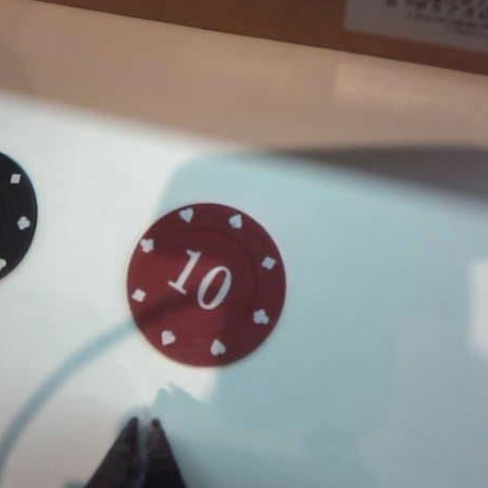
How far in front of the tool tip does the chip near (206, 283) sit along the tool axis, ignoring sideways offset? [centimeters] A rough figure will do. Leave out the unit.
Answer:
3
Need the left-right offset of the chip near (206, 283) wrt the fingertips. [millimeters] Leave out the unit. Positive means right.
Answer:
12
